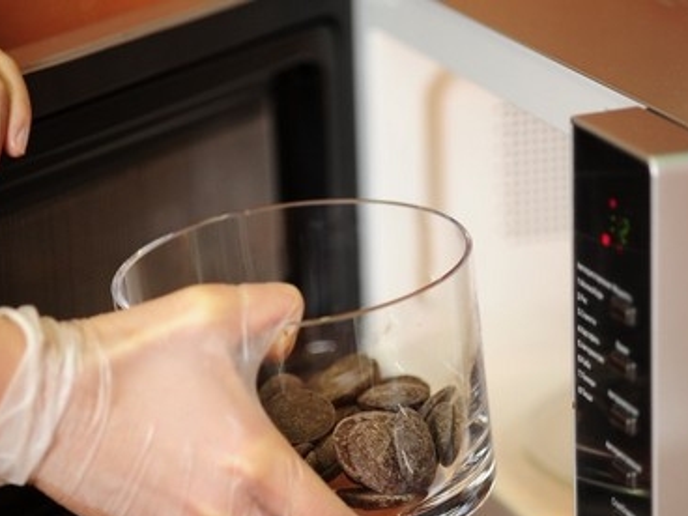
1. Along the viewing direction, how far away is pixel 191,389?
90.9 cm
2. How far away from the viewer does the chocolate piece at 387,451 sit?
93.1 cm
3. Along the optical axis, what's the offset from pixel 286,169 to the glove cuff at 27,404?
-33.2 cm
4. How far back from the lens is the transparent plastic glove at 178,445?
91.3 cm
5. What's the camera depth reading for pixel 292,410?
93.9 cm
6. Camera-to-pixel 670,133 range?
90.2 cm
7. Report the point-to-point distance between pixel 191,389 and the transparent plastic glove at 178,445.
2.2 cm
